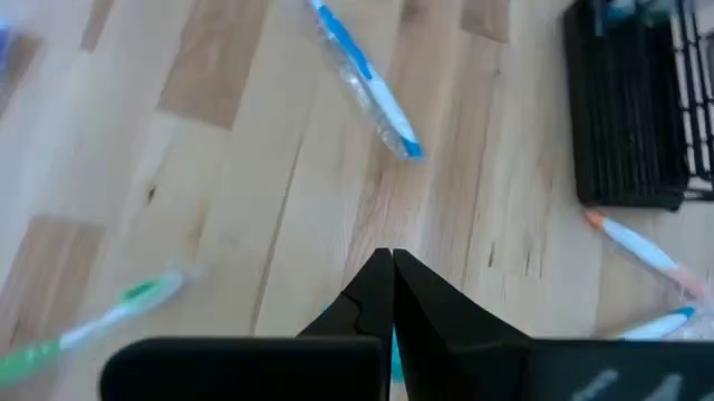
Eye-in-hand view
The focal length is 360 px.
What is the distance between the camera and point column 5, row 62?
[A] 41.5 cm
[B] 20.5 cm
B
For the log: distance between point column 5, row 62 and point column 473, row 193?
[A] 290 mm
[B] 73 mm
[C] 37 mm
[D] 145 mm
A
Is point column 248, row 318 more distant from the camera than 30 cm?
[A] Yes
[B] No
B
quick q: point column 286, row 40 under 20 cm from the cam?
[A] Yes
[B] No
B
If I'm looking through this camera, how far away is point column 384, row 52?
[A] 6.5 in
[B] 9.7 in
B
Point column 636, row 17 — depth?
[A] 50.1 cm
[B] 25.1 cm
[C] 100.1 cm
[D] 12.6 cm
B
